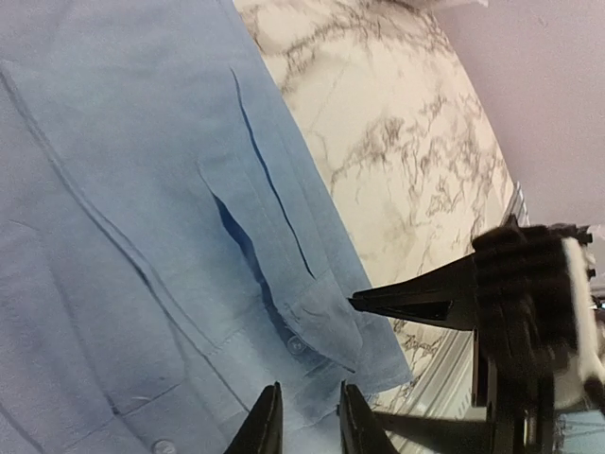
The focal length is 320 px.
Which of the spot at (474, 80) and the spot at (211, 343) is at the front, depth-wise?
the spot at (211, 343)
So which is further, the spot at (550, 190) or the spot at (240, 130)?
the spot at (550, 190)
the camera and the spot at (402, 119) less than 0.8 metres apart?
yes
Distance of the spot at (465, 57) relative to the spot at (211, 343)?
approx. 0.599 metres
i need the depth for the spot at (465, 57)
approx. 0.474 metres
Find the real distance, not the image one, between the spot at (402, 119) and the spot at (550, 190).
approx. 0.429 metres
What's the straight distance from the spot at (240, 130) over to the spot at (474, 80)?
approx. 0.507 metres
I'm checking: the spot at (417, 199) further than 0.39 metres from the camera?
no
